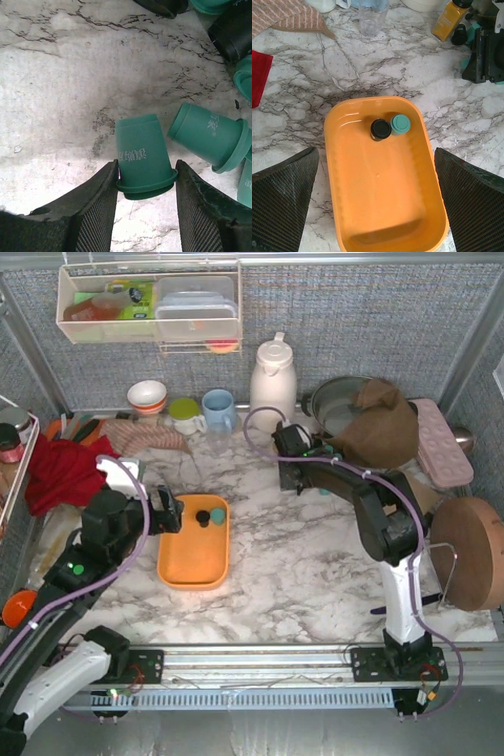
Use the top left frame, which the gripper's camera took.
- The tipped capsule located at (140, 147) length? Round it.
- Roughly 2in.
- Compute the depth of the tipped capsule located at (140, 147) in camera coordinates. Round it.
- It's about 5in away.
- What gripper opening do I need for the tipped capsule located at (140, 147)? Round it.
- 1in or so.
